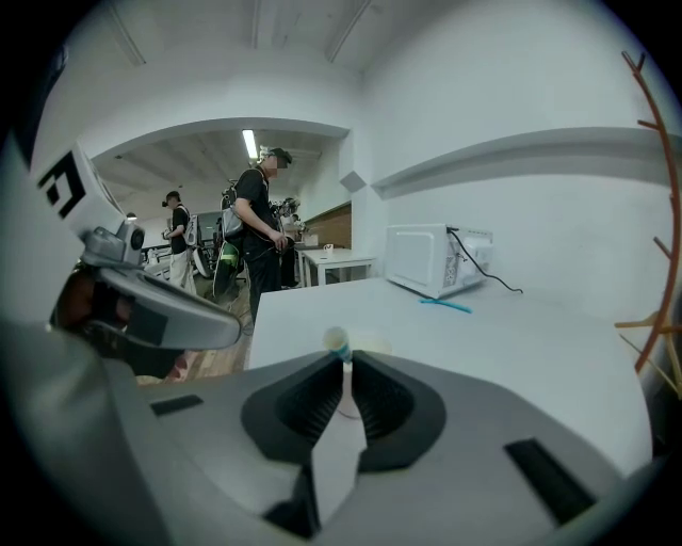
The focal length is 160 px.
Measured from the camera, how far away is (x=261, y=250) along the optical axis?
1.02 meters

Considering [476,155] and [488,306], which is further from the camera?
[476,155]

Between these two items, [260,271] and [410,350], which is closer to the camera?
[410,350]

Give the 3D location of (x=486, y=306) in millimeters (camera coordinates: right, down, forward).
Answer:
(475, 117, 435)

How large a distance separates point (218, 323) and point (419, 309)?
48.2cm

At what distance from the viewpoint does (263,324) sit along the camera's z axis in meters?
0.38

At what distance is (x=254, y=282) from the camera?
1093 millimetres

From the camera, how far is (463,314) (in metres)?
0.41

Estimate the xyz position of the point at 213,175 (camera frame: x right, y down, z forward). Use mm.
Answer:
(-3853, -2824, 3532)

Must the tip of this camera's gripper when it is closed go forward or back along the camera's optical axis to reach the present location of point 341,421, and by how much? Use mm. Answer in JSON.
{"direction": "forward", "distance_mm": 54}

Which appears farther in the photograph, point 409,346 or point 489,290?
point 489,290

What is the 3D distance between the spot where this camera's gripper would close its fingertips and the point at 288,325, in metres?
0.32

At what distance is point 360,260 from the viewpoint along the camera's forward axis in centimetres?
141.3

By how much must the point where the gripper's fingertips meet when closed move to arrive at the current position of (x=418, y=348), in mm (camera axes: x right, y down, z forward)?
(155, 102, 187)

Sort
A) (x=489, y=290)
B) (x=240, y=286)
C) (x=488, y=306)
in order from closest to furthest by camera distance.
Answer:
(x=488, y=306), (x=489, y=290), (x=240, y=286)

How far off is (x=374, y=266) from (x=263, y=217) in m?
1.03

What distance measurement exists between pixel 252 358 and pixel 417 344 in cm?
32.9

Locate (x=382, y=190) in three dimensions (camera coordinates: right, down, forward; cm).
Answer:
(38.4, -85.0, 155.9)

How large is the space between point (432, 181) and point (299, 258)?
2004 mm

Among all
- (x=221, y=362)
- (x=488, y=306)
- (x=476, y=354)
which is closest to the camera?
(x=476, y=354)

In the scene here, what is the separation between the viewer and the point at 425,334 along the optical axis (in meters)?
0.34

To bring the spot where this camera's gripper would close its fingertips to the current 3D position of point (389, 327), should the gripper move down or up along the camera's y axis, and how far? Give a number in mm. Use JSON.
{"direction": "down", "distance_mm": 82}

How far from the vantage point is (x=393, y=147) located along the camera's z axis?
3.695 ft

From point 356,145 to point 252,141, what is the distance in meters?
2.30

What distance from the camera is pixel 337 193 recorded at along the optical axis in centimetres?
248.5

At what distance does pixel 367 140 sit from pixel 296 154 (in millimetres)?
2219

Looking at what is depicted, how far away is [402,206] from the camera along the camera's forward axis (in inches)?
52.89
